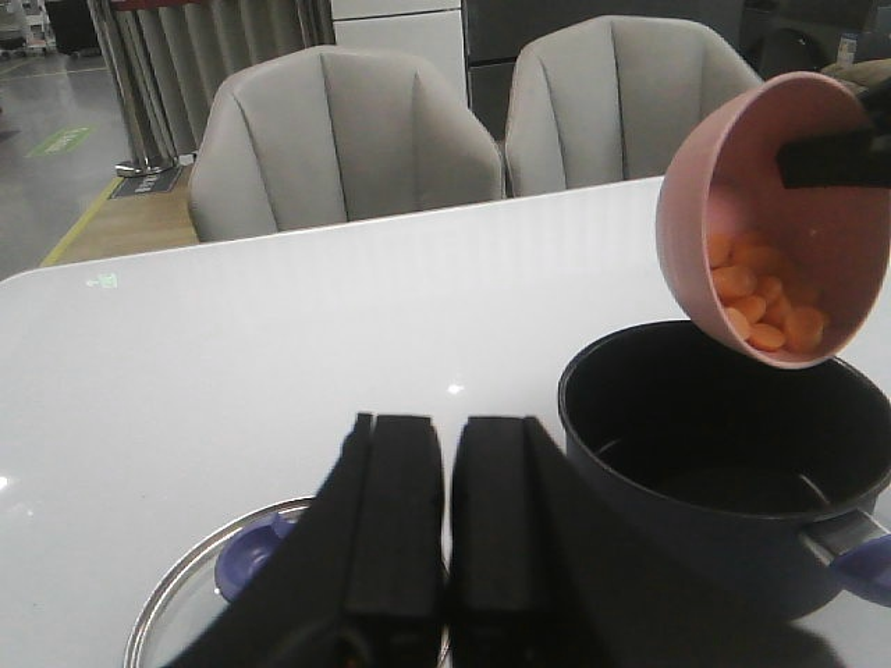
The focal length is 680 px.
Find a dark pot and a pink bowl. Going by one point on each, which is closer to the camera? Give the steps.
Dark pot: pixel (746, 465), depth ≈ 43.5 cm
Pink bowl: pixel (721, 187), depth ≈ 35.8 cm
Compare the depths: 35.8 < 43.5
Answer: pink bowl
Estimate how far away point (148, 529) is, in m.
0.44
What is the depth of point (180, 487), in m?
0.48
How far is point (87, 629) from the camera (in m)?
0.38
